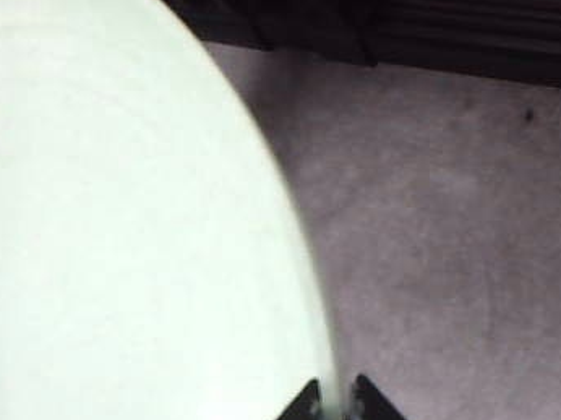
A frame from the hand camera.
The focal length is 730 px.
Between pixel (318, 145) and pixel (174, 402), how far is it in mm? Roughly is fine. Return JSON.
Answer:
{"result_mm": 175}
I want to know how far pixel (318, 145) is from the camera. (Unit: mm) Roughly is fine. Return JSON.
Answer:
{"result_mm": 319}
the depth at pixel (174, 402) in mm? Roughly is fine. Return JSON.
Answer:
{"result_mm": 163}
Less than 660 mm between the lens and pixel (425, 383)? Return JSON.
Answer:
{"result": true}
